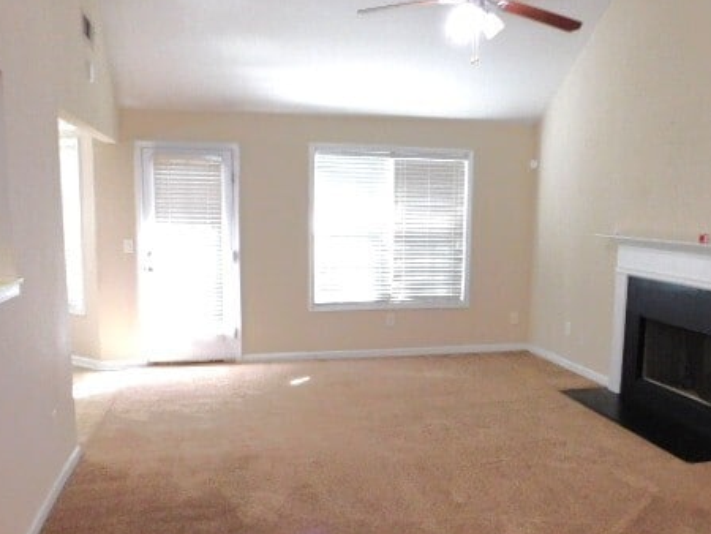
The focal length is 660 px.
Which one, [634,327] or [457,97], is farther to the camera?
[457,97]

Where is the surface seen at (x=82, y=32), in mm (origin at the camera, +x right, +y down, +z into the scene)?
(-1773, -1527, 4484)

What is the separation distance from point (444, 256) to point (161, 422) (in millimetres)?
3382

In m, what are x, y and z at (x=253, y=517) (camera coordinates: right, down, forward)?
(-0.49, 1.22, 3.17)

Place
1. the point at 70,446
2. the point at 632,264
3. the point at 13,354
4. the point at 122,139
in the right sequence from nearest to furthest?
the point at 13,354
the point at 70,446
the point at 632,264
the point at 122,139

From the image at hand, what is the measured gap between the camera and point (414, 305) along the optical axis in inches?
267

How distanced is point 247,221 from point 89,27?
2200mm

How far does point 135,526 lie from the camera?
309cm

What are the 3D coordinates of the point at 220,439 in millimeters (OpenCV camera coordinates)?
(-874, 1127, 4274)

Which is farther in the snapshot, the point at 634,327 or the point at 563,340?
the point at 563,340

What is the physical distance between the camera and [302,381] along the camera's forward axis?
18.8ft

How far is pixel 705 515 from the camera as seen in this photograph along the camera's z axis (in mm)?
3128

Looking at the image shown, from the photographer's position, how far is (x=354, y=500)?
3357 mm

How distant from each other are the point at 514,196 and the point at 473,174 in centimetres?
51

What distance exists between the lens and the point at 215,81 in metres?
5.81

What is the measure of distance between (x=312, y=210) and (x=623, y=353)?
10.3 ft

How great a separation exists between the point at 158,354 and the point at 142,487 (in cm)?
293

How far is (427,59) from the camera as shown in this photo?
5.67m

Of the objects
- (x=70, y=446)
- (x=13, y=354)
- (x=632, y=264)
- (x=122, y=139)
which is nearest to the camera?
(x=13, y=354)

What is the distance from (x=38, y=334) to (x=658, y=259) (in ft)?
13.2

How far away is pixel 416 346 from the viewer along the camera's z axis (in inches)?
268

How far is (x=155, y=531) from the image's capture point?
304 centimetres

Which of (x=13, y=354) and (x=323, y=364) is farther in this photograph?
(x=323, y=364)
